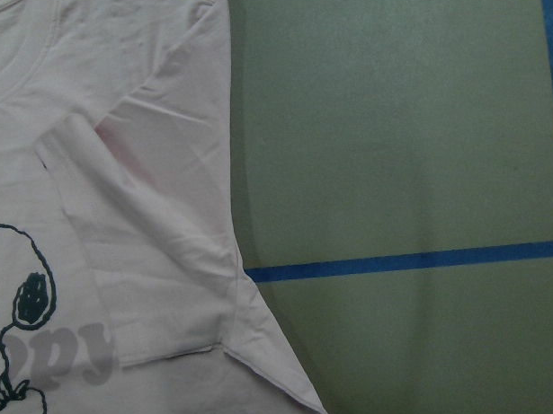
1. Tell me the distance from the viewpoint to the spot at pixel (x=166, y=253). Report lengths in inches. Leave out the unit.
11.2
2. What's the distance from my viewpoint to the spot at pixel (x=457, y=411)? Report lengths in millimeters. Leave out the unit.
258
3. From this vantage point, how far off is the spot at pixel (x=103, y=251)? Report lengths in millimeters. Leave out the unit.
290
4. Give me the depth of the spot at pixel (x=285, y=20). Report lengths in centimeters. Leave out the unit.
28.5
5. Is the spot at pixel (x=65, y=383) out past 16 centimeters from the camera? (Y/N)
Y
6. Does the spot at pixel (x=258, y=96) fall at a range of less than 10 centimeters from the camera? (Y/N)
N
